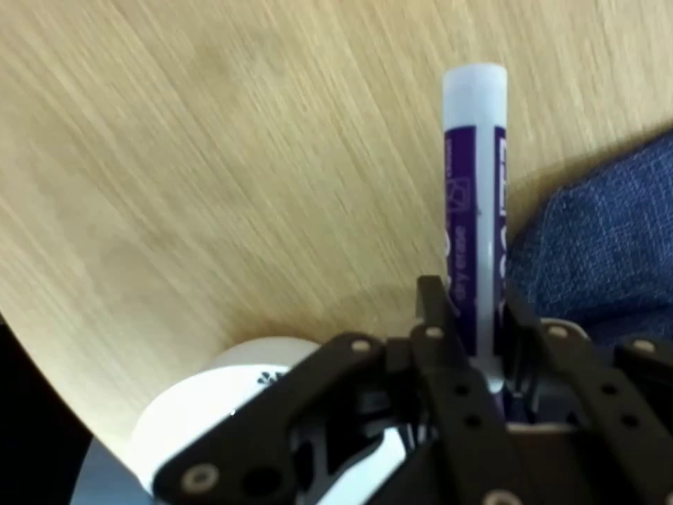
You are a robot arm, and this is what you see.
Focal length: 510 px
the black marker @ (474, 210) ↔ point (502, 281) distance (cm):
2.3
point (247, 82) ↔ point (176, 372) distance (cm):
18.9
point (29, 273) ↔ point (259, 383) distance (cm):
15.2
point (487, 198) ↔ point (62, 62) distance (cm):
20.6
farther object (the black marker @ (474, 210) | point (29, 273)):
point (29, 273)
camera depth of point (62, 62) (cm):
24.1
